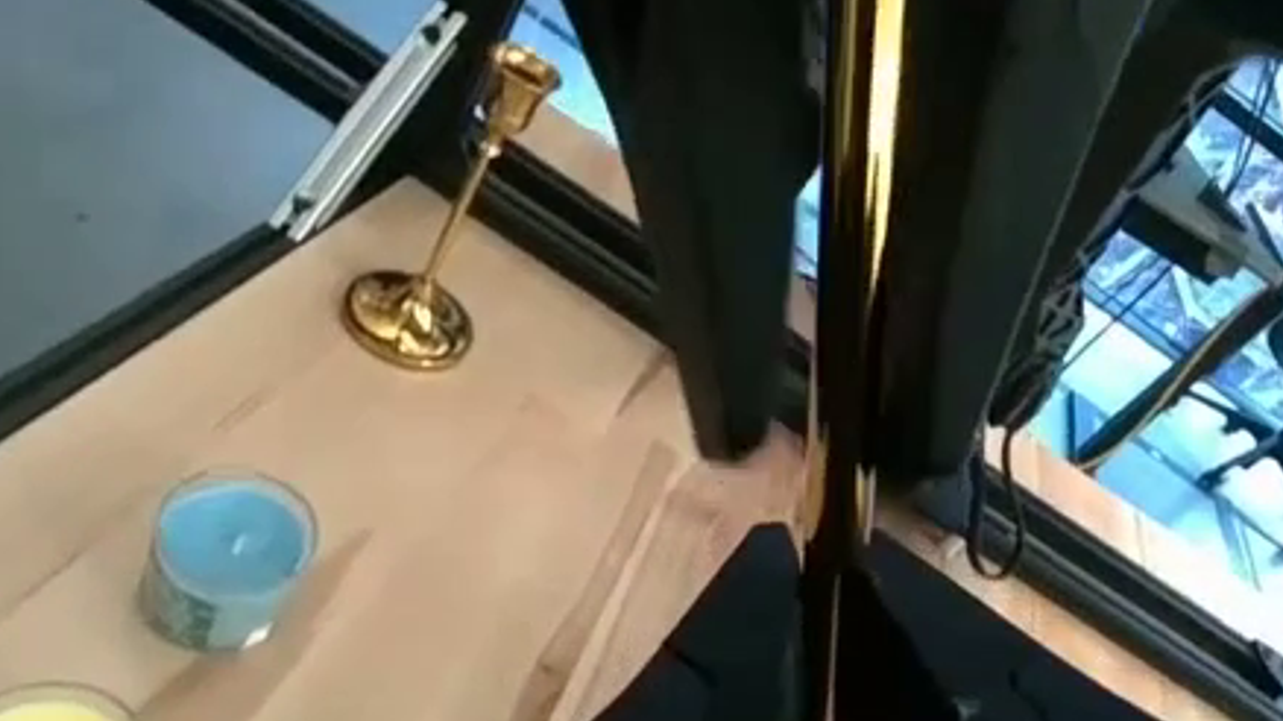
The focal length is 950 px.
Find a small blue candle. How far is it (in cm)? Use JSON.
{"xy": [232, 549], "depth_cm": 32.8}
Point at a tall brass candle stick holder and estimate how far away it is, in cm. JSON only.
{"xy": [408, 320], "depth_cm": 48.9}
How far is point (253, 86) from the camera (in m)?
0.569
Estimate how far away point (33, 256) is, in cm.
141.1
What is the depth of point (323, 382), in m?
0.445
